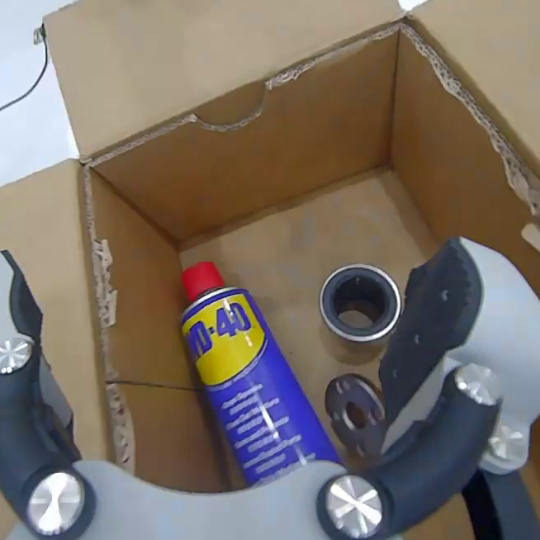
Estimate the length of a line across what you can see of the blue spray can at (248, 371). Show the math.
True size ≈ 5.9 cm
Endpoints: (206, 390), (283, 356)
Size in pixels = sqrt((283 - 206)^2 + (390 - 356)^2) = 84 px
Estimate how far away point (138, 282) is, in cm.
27.5
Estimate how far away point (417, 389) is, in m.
0.08
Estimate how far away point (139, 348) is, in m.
0.24
